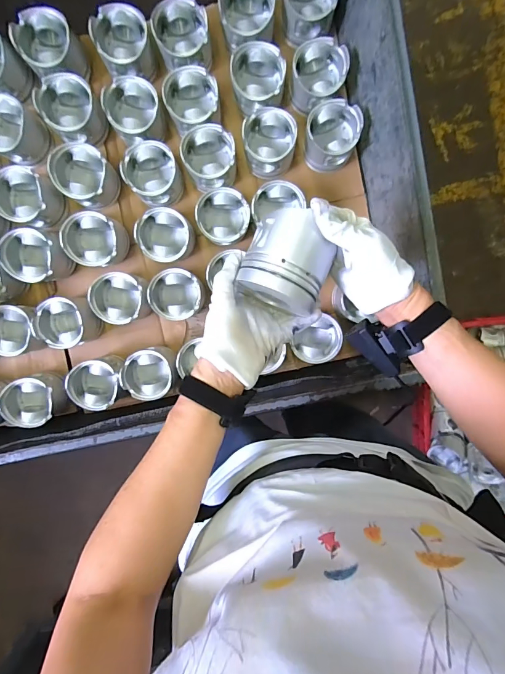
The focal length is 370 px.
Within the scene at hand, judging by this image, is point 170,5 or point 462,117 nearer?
point 170,5

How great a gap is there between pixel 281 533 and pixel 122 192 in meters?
0.67

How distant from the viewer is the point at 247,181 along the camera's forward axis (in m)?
0.71

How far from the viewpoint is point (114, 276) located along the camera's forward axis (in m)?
0.66

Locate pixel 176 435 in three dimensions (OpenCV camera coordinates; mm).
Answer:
(-72, 93, 349)

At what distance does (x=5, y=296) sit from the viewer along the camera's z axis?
68.1 centimetres

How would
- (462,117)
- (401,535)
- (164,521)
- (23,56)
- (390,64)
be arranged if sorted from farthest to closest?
(462,117)
(23,56)
(390,64)
(164,521)
(401,535)

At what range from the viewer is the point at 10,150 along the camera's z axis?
2.064 ft

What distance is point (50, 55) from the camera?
2.044 feet

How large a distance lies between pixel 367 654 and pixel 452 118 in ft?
4.72

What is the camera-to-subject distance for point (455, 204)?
1215 millimetres

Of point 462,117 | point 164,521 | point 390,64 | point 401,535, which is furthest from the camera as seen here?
point 462,117

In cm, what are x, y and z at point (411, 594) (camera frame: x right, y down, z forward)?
(8.0, 12.9, 18.5)

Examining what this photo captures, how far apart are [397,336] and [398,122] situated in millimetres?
368

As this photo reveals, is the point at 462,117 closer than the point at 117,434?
No

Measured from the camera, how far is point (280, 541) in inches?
10.55

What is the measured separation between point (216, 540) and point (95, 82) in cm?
79.9

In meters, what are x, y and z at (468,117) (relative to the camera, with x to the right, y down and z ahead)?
(0.688, -0.698, 1.174)

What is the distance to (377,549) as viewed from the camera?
0.724 feet

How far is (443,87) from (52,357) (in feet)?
4.52

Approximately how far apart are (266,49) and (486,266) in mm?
997

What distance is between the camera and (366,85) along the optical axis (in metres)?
0.63
